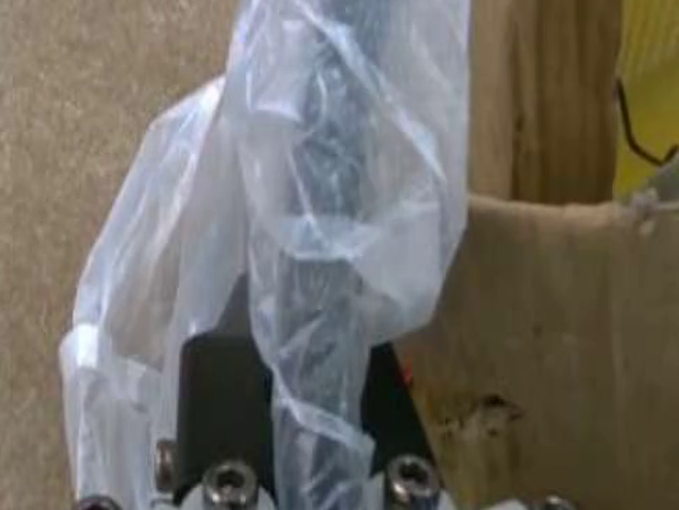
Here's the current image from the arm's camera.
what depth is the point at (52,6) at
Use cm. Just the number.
42
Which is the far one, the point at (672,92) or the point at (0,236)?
point at (0,236)
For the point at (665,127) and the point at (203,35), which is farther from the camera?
point at (203,35)
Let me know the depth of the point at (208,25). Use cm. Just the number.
46
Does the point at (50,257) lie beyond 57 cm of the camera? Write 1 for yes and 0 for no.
0
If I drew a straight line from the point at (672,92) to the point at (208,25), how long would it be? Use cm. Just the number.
32
